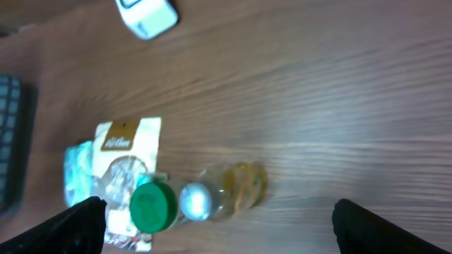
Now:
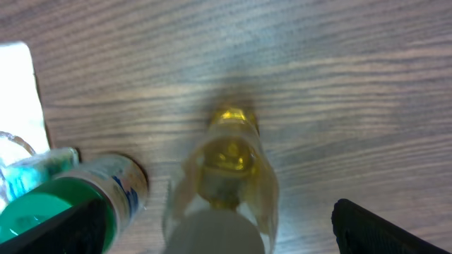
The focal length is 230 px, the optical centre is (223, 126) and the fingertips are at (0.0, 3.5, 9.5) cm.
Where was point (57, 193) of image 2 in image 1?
[157, 185]
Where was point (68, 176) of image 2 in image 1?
[162, 182]
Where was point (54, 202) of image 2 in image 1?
[156, 188]
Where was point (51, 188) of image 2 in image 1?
[155, 183]
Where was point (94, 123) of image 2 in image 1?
[180, 162]
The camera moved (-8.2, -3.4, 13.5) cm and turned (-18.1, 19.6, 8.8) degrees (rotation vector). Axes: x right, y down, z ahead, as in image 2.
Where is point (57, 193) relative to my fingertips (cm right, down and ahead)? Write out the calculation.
Same point in image 1: (157, 185)
Lens distortion: small
Corrected for the turn = (157, 185) rotated by (18.1, -19.6, -8.8) degrees = (69, 131)
Parallax in y = 131 − 193 = -62 px
Pixels from centre = 131 − 126 = 5 px
Depth = (focal length × move down − pixels from centre × move ahead) ÷ parallax = (230 × (-3.4) − 5 × 13.5) ÷ (-62) = (-782 − 67.5) ÷ (-62) = -849.5 ÷ (-62) = 13.7 cm
Right of the camera ≈ -10.1 cm
Down from the camera ≈ 4.1 cm
From the fingertips = (right, down, depth) − fingertips = (-10.1, 4.1, 13.7) − (0.0, 3.5, 9.5) = (-10.1, 0.6, 4.2) cm
Between the fingers? no
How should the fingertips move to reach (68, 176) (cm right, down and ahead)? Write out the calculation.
Same point in image 1: (162, 182)
Lens distortion: small
Corrected for the turn = (162, 182) rotated by (18.1, -19.6, -8.8) degrees = (75, 127)
Parallax in y = 127 − 176 = -49 px
Pixels from centre = 127 − 126 = 1 px
Depth = (focal length × move down − pixels from centre × move ahead) ÷ parallax = (230 × (-3.4) − 1 × 13.5) ÷ (-49) = (-782 − 13.5) ÷ (-49) = -795.5 ÷ (-49) = 16.2 cm
Right of the camera ≈ -11.1 cm
Down from the camera ≈ 3.6 cm
From the fingertips = (right, down, depth) − fingertips = (-11.1, 3.6, 16.2) − (0.0, 3.5, 9.5) = (-11.1, 0.1, 6.7) cm
Between the fingers? no
